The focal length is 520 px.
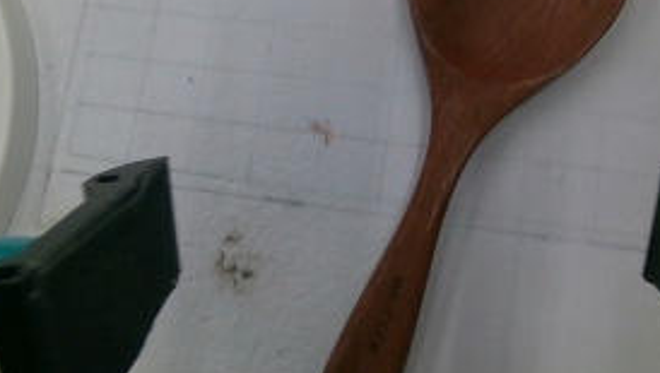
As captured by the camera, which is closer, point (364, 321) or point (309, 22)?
point (364, 321)

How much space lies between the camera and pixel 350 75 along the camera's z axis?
183 millimetres

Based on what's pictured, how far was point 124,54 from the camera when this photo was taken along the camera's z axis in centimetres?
19.7

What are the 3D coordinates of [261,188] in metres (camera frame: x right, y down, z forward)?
(-0.024, 0.001, 0.183)

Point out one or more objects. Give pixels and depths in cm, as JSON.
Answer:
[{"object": "spoon", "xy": [475, 70], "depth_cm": 16.3}]

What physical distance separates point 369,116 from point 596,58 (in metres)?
0.080

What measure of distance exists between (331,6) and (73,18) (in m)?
0.101

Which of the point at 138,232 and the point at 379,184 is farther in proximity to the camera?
the point at 379,184

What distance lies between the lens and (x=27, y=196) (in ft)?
0.645

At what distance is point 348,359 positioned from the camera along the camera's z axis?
0.538ft

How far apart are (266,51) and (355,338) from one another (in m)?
0.104

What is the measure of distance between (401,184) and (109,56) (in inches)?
4.72

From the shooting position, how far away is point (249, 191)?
184mm

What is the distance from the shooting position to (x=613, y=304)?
0.162 m

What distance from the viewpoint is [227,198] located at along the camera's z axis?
18.5 centimetres

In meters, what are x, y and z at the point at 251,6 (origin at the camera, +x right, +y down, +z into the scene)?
(-0.029, -0.067, 0.192)

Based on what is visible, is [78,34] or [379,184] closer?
[379,184]

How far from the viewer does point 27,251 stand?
2.72 inches
